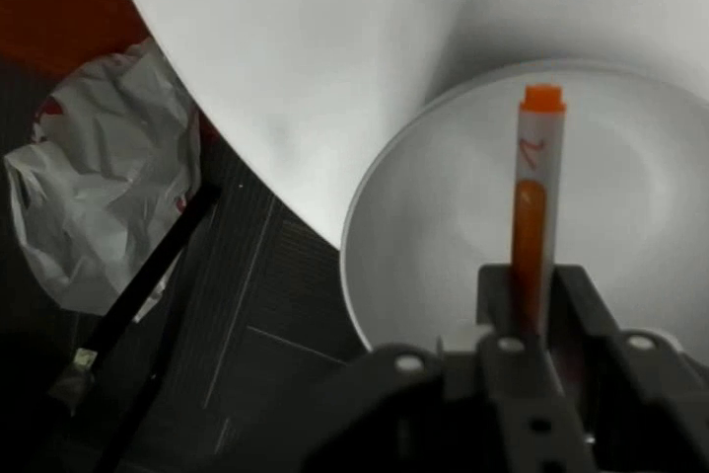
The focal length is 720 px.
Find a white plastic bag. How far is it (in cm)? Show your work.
Location: (106, 169)
Opposite edges: (34, 118), (172, 223)
Size in pixels = sqrt((172 - 34)**2 + (223 - 118)**2) = 173 px
Physical size ~ 24.5 cm
Distance from the camera = focal length * physical size / size in pixels = 720 * 24.5 / 173 = 102.0 cm
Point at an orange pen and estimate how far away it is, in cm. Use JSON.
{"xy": [539, 124], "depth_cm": 15.7}
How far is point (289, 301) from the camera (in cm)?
138.3
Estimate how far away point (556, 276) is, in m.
0.162
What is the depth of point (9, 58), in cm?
114.8
